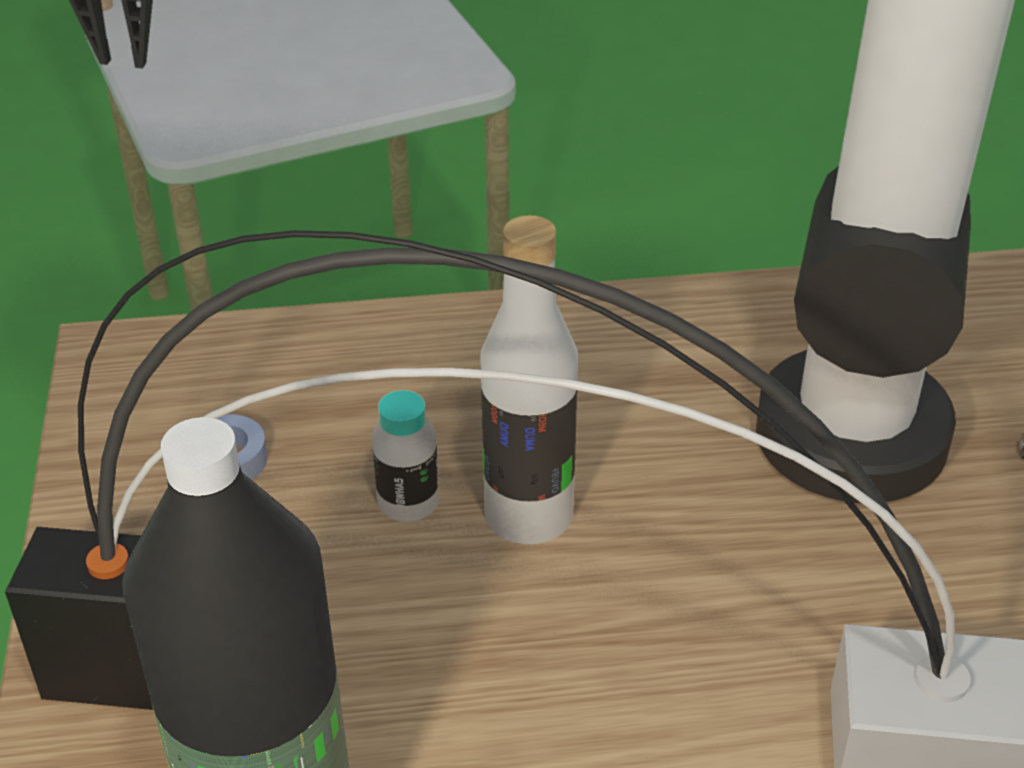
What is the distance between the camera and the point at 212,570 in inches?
25.04

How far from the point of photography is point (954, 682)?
830 millimetres

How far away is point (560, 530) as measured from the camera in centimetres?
100.6

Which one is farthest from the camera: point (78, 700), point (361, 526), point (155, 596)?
point (361, 526)

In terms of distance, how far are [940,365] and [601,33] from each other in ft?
5.886

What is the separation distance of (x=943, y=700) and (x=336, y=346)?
0.534m

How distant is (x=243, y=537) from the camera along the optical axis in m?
0.639

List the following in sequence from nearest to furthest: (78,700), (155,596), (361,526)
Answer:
1. (155,596)
2. (78,700)
3. (361,526)

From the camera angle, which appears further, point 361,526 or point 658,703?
point 361,526

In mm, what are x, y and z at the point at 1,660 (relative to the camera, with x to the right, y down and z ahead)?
(-577, 313, 1720)

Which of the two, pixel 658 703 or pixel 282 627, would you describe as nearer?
pixel 282 627

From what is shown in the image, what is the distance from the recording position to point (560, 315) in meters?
0.912

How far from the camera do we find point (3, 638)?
5.720 ft

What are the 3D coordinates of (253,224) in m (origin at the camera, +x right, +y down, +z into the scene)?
(-0.400, -0.247, 2.356)

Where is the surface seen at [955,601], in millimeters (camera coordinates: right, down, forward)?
(281, 138, 963)

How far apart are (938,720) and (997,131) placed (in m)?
1.921

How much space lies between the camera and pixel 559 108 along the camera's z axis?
260.9 cm

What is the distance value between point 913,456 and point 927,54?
0.293 meters

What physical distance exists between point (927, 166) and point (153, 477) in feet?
1.809

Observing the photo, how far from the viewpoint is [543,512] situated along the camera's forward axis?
3.231 feet

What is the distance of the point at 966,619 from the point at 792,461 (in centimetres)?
15.4

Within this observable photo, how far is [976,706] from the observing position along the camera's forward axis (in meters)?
0.824

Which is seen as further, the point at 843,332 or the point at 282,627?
the point at 843,332
